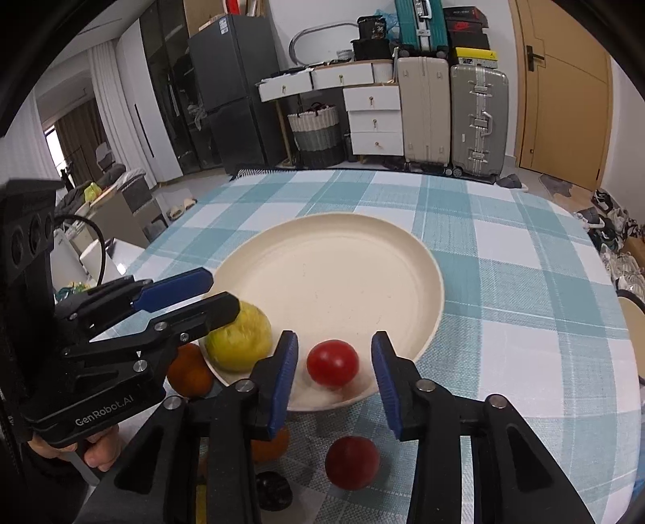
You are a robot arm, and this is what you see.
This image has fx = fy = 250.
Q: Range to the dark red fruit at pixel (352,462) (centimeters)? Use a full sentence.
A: Along the camera's viewing axis, the dark red fruit at pixel (352,462) is 9.7 cm out.
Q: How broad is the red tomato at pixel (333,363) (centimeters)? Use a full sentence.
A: The span of the red tomato at pixel (333,363) from edge to edge is 3.1 cm.
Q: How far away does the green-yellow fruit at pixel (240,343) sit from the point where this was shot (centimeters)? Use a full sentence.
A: In this image, the depth of the green-yellow fruit at pixel (240,343) is roughly 13.8 cm.
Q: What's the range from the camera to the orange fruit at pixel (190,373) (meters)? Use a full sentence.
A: The z-distance from the camera to the orange fruit at pixel (190,373) is 0.139 m.
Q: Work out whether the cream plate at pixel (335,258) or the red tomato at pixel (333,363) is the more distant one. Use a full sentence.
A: Measured from the camera, the farther of the cream plate at pixel (335,258) and the red tomato at pixel (333,363) is the cream plate.
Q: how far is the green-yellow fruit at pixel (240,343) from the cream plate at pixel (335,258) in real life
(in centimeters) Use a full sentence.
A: From the cream plate at pixel (335,258) to the green-yellow fruit at pixel (240,343) it is 12.9 cm.
